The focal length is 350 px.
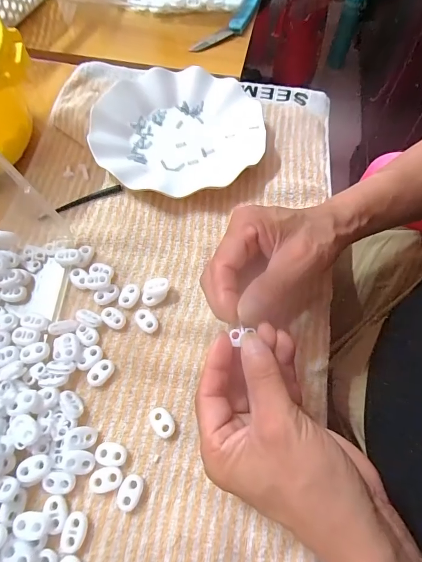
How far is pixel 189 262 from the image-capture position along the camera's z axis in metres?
0.327

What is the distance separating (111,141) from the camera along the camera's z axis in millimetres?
374

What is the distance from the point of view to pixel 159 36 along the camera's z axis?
0.502 metres

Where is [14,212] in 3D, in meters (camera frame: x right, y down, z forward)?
(-0.183, -0.064, 0.326)

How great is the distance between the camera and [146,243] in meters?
0.335

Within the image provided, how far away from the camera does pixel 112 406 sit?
27.2 cm

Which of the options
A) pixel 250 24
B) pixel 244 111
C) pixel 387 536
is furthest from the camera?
pixel 250 24

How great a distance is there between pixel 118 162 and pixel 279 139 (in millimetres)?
182

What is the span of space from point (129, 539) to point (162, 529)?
0.073 ft

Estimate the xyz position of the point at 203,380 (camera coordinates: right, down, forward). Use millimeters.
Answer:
(-5, 65, 227)

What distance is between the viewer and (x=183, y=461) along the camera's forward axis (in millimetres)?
254

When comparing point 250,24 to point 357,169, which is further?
point 357,169

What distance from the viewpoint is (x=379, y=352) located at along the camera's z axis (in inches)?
12.93

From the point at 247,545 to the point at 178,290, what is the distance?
194 millimetres

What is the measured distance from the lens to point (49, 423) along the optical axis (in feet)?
0.834

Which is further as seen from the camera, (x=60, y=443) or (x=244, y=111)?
(x=244, y=111)

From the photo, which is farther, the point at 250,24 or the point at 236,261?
the point at 250,24

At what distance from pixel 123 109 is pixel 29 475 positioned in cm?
36.2

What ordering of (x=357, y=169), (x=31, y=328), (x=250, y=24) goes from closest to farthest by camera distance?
(x=31, y=328)
(x=250, y=24)
(x=357, y=169)

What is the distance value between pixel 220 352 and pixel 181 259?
0.400 feet

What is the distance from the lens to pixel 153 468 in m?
0.252

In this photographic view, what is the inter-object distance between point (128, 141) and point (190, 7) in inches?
10.17

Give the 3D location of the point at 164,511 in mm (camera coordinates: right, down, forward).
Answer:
(-32, 159, 242)
